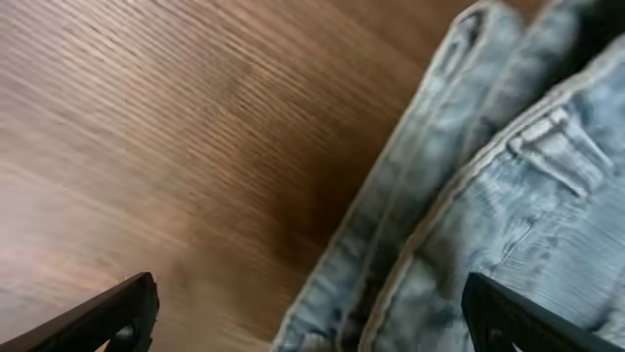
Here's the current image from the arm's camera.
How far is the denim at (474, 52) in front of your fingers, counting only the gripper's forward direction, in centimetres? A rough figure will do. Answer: 5 cm from the fingertips.
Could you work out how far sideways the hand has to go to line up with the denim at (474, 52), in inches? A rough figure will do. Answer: 2 in right, approximately.
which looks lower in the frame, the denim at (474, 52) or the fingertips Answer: In the frame, the fingertips appear lower than the denim at (474, 52).
